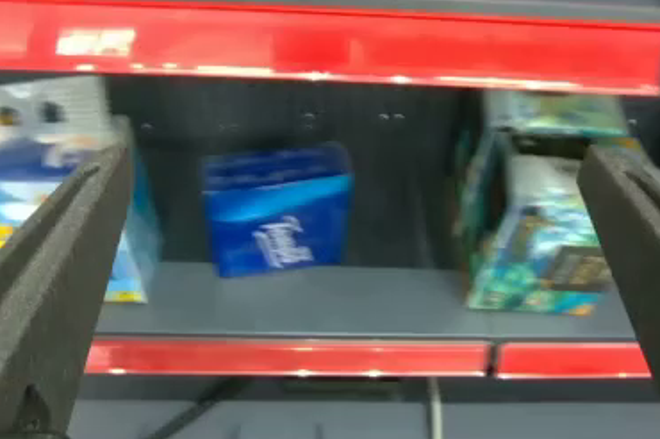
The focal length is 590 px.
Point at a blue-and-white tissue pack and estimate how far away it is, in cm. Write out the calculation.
Location: (279, 191)
Edge pixels: (208, 218), (348, 202)
Span in pixels = sqrt((348 - 208)^2 + (218 - 202)^2) = 141 px
Real span ≈ 14.6 cm
Depth = focal length * real span / span in pixels = 590 * 14.6 / 141 = 61.1 cm
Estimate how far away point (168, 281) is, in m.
0.68
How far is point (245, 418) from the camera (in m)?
0.98
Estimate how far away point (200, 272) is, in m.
0.69
